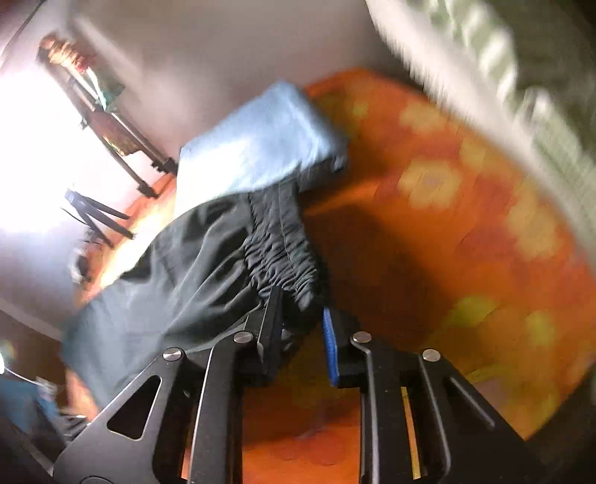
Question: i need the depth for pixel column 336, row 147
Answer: 220 millimeters

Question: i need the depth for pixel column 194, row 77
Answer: 348 millimeters

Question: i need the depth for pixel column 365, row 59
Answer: 397 millimeters

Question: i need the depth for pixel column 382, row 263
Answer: 181 millimeters

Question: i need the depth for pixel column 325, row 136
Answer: 232 millimeters

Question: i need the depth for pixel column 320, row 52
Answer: 373 millimeters

